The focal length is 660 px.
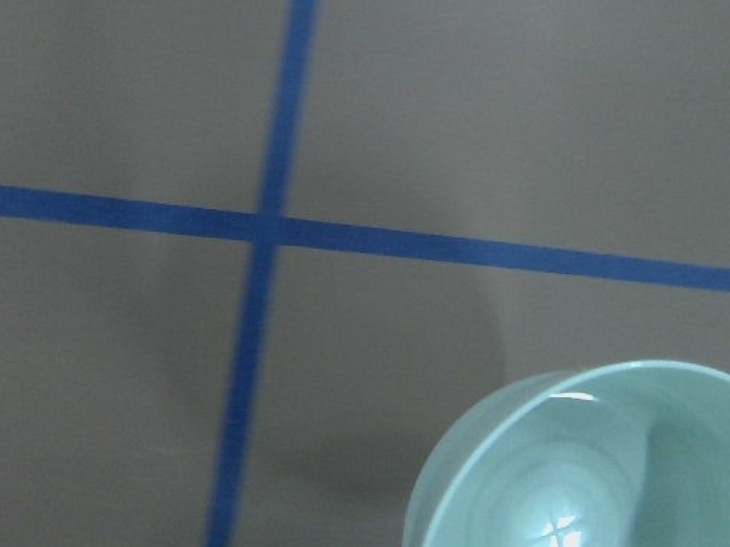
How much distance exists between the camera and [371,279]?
0.827 ft

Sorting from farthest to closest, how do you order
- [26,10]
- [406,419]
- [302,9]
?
1. [406,419]
2. [302,9]
3. [26,10]

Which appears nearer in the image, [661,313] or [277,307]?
[277,307]

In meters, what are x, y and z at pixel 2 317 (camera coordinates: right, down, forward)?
(-0.120, 0.015, 0.218)

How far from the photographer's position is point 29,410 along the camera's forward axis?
0.222 meters

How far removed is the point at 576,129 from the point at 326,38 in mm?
110

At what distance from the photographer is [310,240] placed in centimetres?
24.4

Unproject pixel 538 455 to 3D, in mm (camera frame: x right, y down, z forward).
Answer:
(60, 63, 227)

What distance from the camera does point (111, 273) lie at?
226 mm

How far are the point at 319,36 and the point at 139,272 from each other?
10.6 centimetres

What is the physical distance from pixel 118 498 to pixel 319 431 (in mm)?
75

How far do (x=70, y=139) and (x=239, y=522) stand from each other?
0.149 metres

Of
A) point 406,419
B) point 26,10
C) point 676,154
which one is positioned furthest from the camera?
point 676,154

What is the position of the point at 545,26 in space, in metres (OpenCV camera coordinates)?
(0.073, -0.100, 0.263)

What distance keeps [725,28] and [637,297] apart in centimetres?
12.5

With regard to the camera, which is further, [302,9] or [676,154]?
[676,154]

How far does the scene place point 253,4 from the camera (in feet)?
0.759

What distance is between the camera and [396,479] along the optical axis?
262 millimetres

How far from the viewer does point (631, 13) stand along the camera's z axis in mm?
274

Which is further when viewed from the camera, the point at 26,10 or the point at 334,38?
the point at 334,38

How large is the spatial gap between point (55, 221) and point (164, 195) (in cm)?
3.6

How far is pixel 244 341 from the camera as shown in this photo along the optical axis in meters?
0.240

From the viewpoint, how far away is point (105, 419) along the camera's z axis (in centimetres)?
22.9
